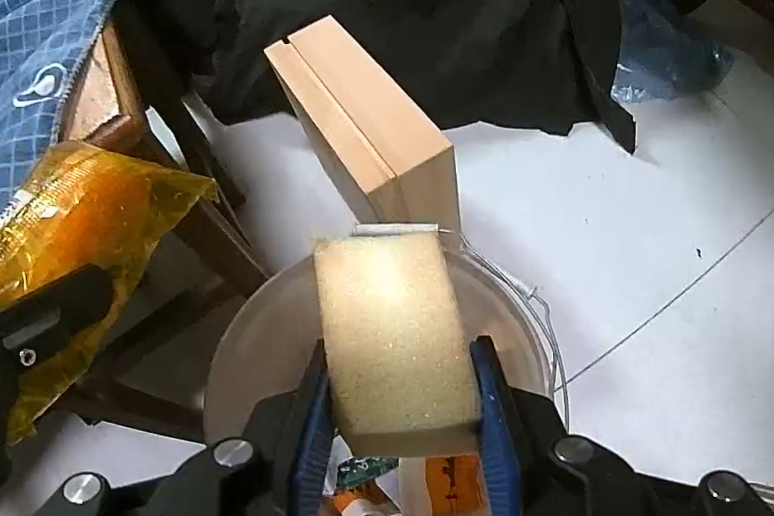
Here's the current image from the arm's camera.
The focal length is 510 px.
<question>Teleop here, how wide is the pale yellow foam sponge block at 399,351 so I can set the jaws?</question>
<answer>30 mm.</answer>
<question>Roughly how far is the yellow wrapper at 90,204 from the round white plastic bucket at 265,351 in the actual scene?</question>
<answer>287 mm.</answer>
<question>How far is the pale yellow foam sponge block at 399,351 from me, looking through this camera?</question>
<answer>106 mm.</answer>
